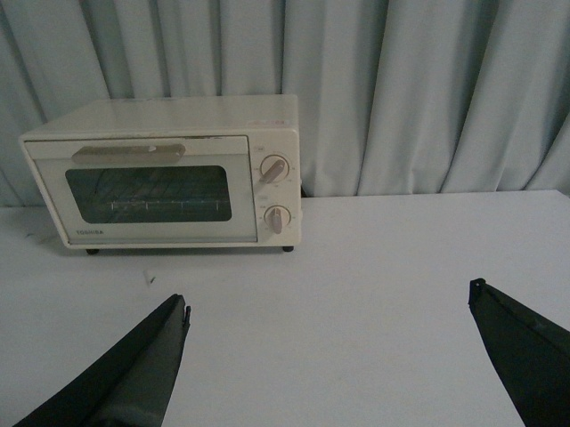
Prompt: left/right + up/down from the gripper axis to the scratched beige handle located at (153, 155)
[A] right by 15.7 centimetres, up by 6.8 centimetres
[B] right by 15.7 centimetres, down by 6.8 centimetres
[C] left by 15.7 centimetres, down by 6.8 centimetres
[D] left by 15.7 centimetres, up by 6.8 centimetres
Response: C

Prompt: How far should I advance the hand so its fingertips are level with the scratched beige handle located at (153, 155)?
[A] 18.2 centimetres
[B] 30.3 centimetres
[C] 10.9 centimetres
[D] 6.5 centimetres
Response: B

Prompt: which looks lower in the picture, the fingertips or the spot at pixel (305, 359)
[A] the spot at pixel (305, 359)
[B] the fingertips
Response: A

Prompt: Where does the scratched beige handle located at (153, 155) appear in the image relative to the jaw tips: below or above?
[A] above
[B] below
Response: A

